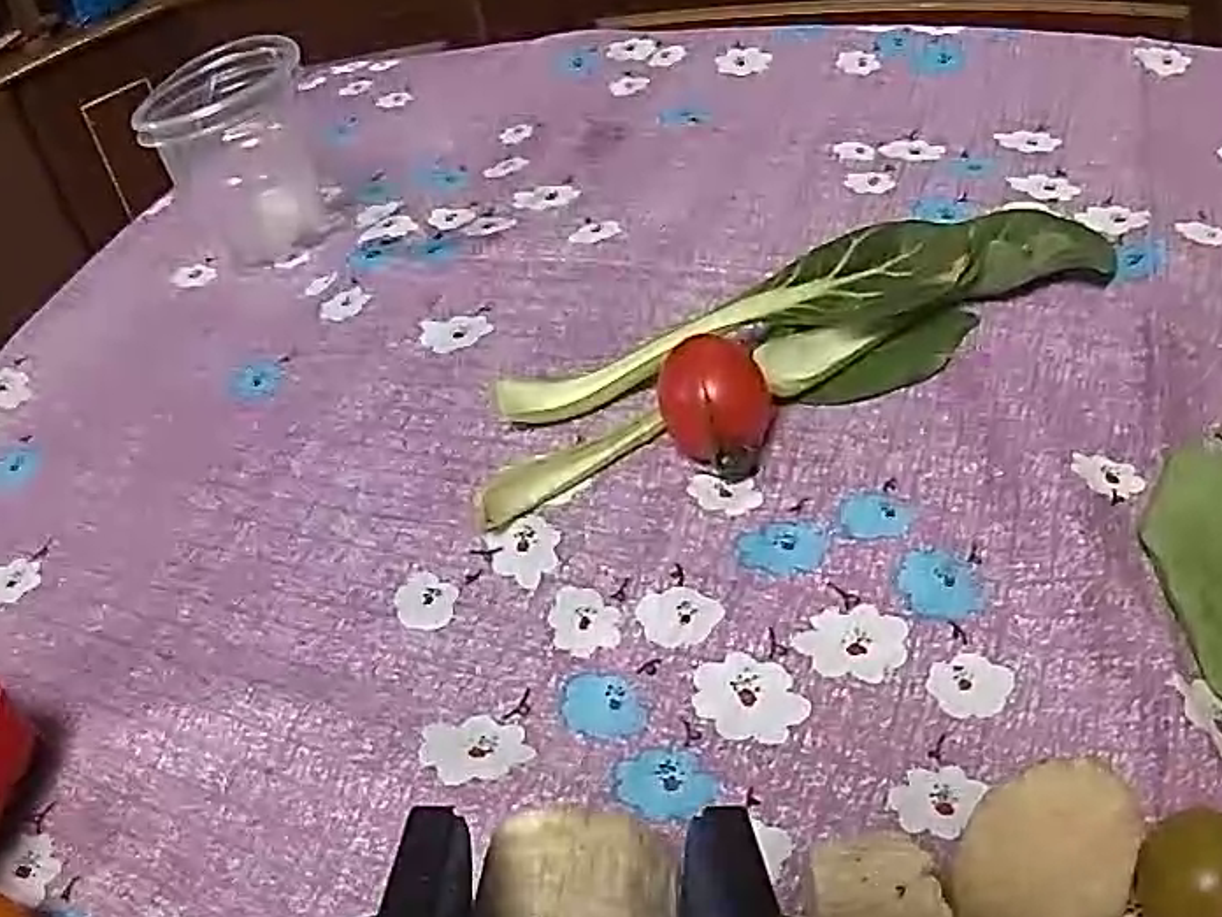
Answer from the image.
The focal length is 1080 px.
**In the camera view, does sliding the small tomato at <715, 396> away from the green grape at <1193, 875> mean moving it right or left?**
left

**Which side of the green grape at <1193, 875> needs a block so the small tomato at <715, 396> can't slide sideways into it, right or left, from the camera's view?**
left

**After mirroring the image top-to-bottom, which would appear higher, the small tomato at <715, 396> or the green grape at <1193, 875>?**
the green grape

